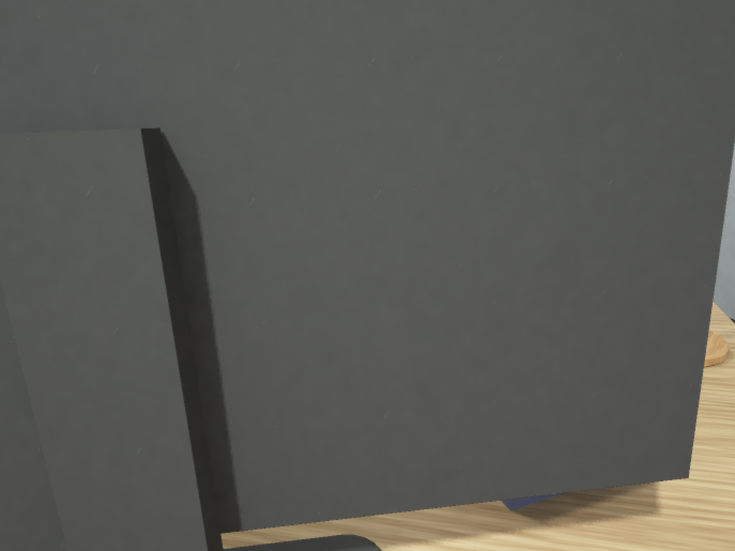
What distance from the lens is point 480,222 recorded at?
0.235 m

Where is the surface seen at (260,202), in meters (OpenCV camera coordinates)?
(-0.043, -0.029, 0.225)

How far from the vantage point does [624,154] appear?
0.233 m

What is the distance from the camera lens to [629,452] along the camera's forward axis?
274mm

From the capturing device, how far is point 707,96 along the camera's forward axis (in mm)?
230

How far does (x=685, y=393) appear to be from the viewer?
26.8cm

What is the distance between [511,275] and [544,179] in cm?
4.4

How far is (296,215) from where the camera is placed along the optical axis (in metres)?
0.228

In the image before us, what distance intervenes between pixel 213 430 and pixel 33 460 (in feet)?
0.255

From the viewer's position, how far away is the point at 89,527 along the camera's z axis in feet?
0.742

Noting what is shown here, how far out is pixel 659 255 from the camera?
247 mm

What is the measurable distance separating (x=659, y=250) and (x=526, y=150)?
0.080 metres

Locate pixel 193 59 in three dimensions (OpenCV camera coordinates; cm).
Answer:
(-6.5, -8.0, 20.9)

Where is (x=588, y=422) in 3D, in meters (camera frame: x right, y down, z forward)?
(0.109, 0.072, 0.267)

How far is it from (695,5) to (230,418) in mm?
262

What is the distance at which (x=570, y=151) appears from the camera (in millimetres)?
231

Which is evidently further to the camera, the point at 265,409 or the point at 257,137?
the point at 265,409

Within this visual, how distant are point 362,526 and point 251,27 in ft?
1.093

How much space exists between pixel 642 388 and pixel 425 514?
0.205 meters
